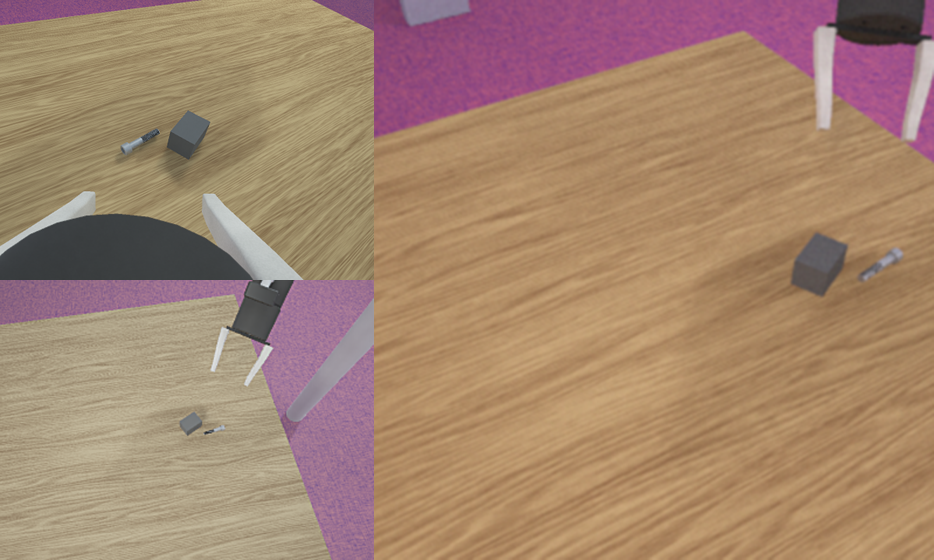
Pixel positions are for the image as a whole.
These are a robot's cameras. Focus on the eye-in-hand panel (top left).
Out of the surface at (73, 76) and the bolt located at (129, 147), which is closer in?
The nearer one is the bolt located at (129, 147).
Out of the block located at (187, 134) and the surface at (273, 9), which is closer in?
The nearer one is the block located at (187, 134).
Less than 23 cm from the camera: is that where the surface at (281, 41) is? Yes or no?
no
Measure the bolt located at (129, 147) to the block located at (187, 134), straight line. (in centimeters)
That's roughly 6.3 cm.
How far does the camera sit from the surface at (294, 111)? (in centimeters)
Around 35.5 cm.
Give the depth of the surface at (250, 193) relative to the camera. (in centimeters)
Around 25.1 cm.
